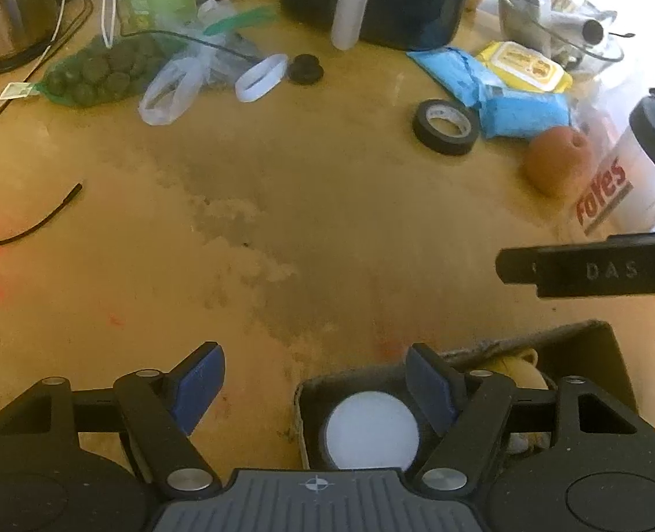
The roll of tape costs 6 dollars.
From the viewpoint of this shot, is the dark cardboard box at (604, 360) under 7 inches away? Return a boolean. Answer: False
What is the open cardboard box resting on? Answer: The tabletop
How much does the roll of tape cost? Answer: 6 dollars
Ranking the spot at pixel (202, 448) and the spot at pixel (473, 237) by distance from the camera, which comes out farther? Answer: spot at pixel (473, 237)
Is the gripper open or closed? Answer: Open
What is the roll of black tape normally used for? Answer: Sticking or wrapping things
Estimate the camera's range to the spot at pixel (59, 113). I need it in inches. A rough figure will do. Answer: 16
